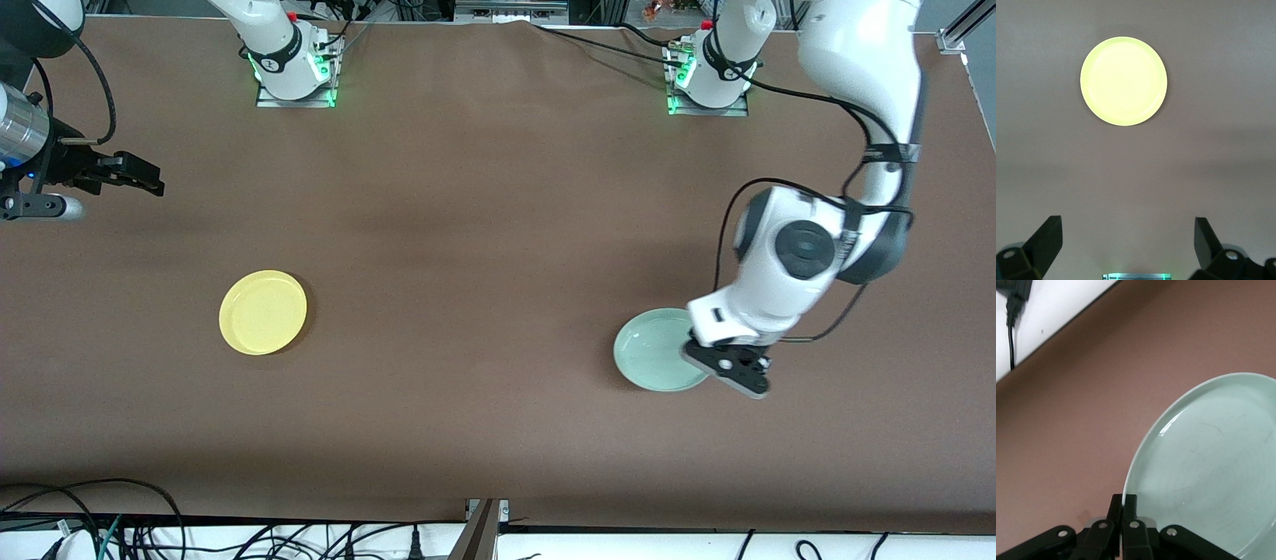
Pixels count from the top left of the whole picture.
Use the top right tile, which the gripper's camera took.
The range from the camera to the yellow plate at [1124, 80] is 494 mm.
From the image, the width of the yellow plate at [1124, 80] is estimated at 187 mm.
